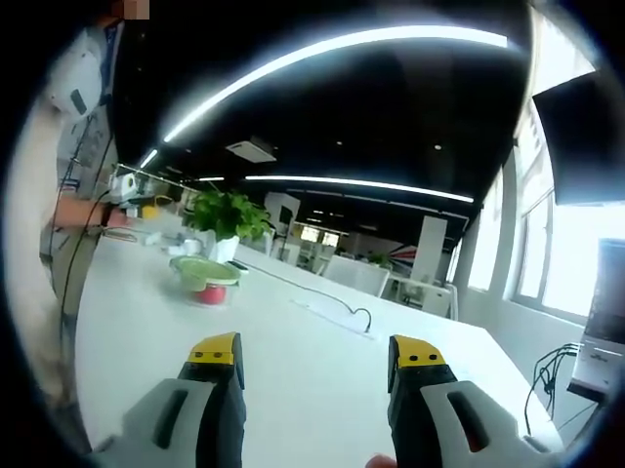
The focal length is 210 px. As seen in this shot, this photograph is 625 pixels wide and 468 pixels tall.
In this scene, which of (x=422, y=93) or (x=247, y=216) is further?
(x=422, y=93)

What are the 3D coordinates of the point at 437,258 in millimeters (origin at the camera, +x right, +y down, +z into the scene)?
(2726, 439, 4450)

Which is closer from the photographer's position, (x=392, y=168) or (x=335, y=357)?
(x=335, y=357)

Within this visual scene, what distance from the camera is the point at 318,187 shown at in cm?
496.2

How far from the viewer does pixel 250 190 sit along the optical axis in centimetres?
534.9

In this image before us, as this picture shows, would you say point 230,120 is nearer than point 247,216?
No

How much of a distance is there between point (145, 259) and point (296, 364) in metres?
0.548

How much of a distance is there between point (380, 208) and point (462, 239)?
7.657 feet

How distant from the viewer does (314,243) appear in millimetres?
5106

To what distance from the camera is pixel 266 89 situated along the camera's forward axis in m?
2.147

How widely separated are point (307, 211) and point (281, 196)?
0.774 metres

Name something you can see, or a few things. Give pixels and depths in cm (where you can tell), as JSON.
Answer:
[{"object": "thin cable", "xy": [368, 313]}, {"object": "red tomato", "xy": [210, 293], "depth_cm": 35.9}, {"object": "white table", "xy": [293, 380], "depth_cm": 24.1}, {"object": "food storage container", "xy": [205, 272]}, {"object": "potted plant", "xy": [230, 214], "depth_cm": 73.7}, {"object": "person", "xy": [70, 212]}]

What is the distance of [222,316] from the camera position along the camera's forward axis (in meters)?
0.364

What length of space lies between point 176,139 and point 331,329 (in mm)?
5872

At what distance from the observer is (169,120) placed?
304.0cm

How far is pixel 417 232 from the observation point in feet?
15.767

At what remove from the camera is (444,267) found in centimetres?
465.1

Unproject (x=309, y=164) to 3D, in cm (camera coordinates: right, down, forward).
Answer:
(-29.9, -158.1, 407.6)
